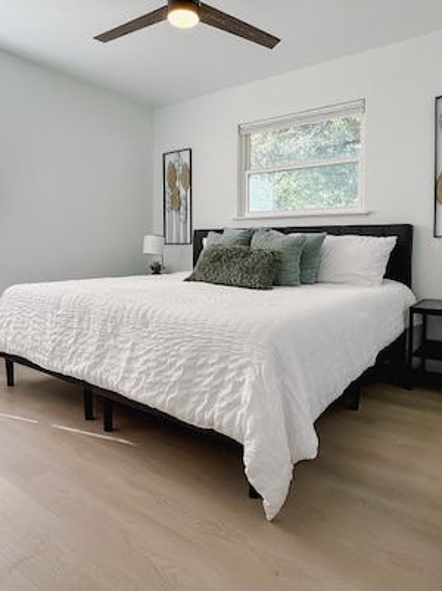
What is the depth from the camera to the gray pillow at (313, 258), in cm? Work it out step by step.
Edge pixels: (314, 232), (309, 284)
Actual span parallel to the image plane ≈ 39.7 cm
Apparent span = √((314 - 309)² + (284 - 232)²) = 52 px
Focal length ≈ 390 px
Distance = focal length × actual span / apparent span = 390 × 39.7 / 52 = 297.8 cm
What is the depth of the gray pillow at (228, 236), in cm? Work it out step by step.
Edge pixels: (205, 237), (251, 237)
Actual span parallel to the image plane ≈ 38.6 cm
Apparent span = 251 - 205 = 46 px
Distance = focal length × actual span / apparent span = 390 × 38.6 / 46 = 327.3 cm
